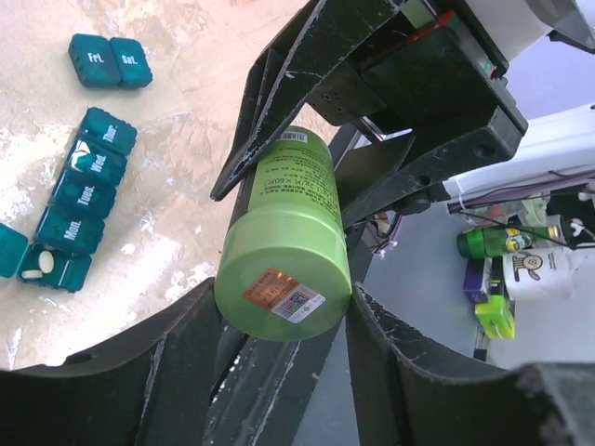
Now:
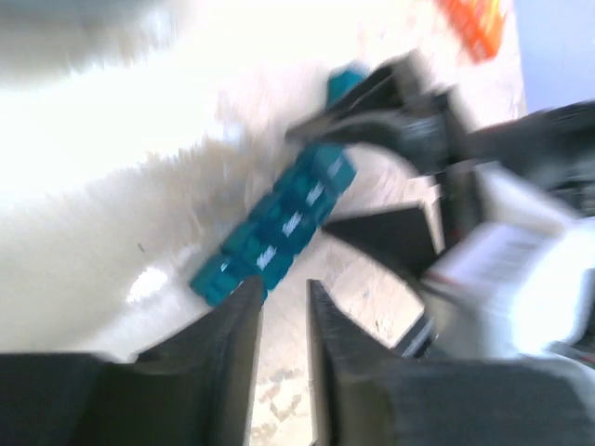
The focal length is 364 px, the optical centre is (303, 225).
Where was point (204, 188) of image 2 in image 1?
out of view
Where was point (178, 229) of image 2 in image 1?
out of view
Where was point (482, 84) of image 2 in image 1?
[268, 16]
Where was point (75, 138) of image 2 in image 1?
out of view
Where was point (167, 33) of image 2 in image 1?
out of view
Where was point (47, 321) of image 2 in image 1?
out of view
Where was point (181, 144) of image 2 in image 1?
out of view
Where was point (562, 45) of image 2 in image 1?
out of view
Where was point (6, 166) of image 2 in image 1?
out of view
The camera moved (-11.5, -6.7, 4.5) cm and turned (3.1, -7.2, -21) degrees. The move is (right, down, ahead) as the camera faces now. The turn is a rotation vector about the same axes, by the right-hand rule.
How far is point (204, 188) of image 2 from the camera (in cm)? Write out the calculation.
In image 1: out of view, so can't triangulate
Depth by eye ≈ 21.9 cm
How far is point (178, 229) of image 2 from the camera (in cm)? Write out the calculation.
In image 1: out of view, so can't triangulate
Depth by eye ≈ 21.0 cm
